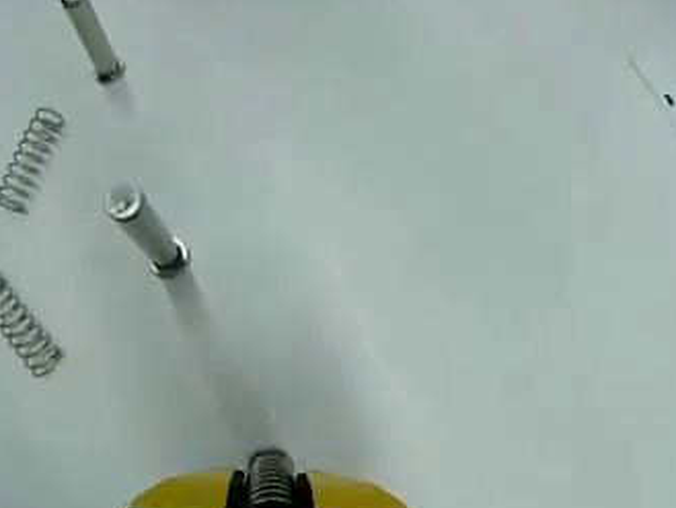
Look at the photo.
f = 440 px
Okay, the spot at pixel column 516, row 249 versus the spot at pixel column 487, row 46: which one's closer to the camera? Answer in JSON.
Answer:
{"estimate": "spot at pixel column 516, row 249"}
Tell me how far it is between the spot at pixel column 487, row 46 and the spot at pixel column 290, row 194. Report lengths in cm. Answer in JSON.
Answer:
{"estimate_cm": 15.7}
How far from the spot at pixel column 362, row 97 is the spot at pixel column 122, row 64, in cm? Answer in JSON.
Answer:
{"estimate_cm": 12.4}
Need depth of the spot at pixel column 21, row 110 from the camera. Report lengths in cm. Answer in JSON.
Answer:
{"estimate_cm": 18.0}
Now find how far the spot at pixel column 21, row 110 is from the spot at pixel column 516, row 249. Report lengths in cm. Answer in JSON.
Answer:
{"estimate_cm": 26.1}
